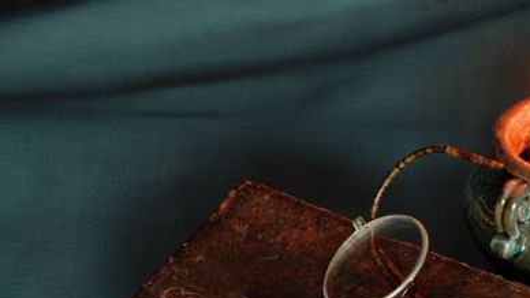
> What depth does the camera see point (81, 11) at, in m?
About 1.048 metres from the camera.
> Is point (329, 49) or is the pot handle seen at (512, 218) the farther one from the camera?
That's point (329, 49).
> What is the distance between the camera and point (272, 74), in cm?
Looks like 102.1 centimetres.
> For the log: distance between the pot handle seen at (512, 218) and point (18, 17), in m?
About 0.314 metres apart.
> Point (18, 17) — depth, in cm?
Approximately 104.6 centimetres.
